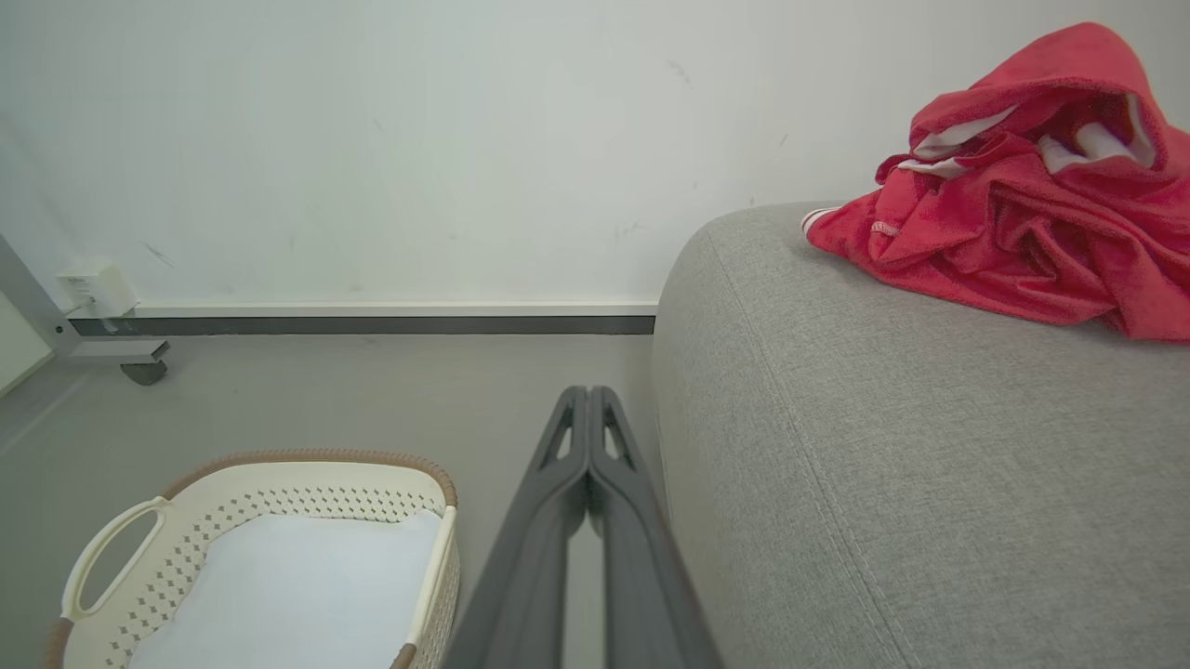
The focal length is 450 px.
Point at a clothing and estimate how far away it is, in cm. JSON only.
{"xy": [1013, 215], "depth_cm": 24.9}
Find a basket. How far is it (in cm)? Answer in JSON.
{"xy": [278, 492], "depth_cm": 48.4}
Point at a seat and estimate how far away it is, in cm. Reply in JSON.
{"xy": [883, 447], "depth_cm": 22.2}
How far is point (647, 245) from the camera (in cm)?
75.6
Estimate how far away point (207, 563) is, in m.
0.451
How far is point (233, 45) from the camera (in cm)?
57.8
